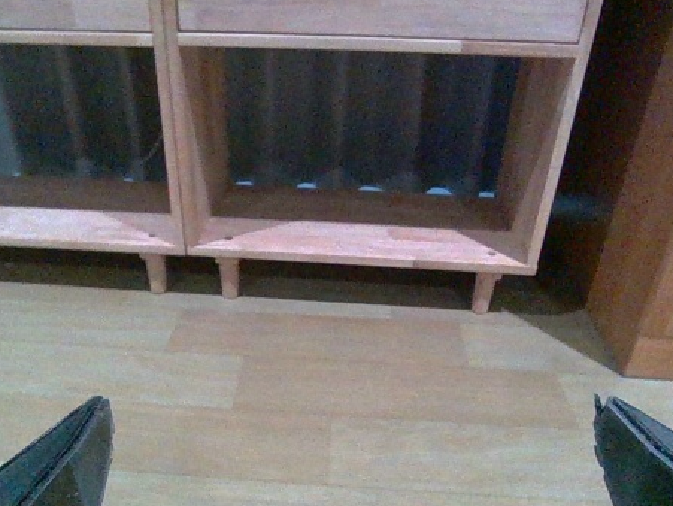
nearest to cam (the surface at (124, 494)|the surface at (424, 305)): The surface at (124, 494)
closest to lens, the surface at (38, 447) or the surface at (288, 415): The surface at (38, 447)
the surface at (178, 293) distance from viewpoint: 110.3 cm
the surface at (182, 442) z distance from camera: 78.8 cm
distance from camera to the surface at (88, 481): 8.7 cm
dist the surface at (424, 305) to the surface at (88, 481): 103.3 cm
